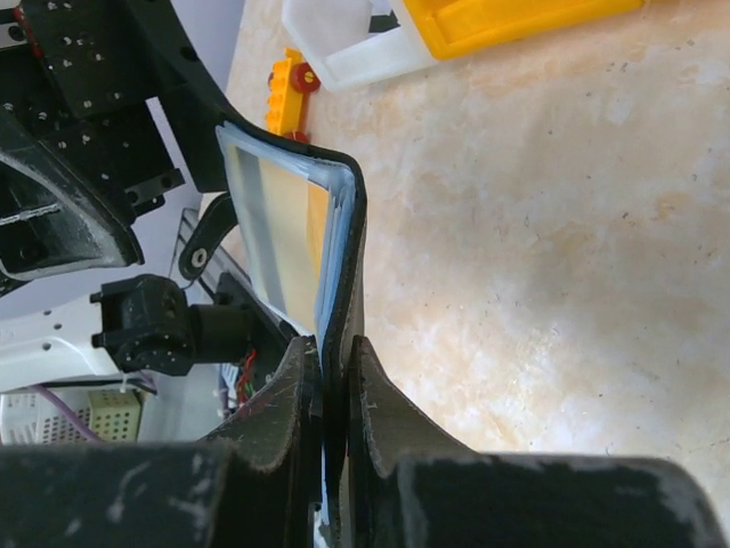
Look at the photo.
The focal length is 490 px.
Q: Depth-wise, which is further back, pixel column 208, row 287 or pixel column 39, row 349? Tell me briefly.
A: Pixel column 208, row 287 is the more distant one.
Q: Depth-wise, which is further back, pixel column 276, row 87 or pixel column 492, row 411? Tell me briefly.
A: Pixel column 276, row 87 is the more distant one.
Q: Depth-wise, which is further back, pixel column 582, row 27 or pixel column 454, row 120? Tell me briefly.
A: Pixel column 454, row 120 is the more distant one.
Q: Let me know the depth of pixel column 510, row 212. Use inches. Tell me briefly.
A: About 11.4 in from the camera.
